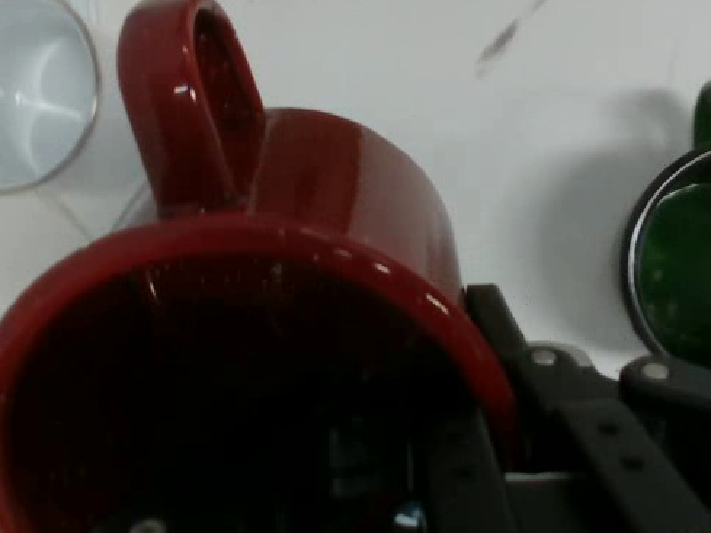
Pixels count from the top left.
Query: Need depth of pixel column 516, row 385 from the camera. Give it in inches.
Result: approx. 5.8 in
Query: How much distance separates the camera from pixel column 2, row 96 (inches)?
Result: approx. 14.7 in
Query: Let me know the depth of pixel column 589, row 296. Give it in inches.
Result: approx. 14.6 in
Query: Pixel column 399, row 215 — depth (inches)?
Result: approx. 6.1 in
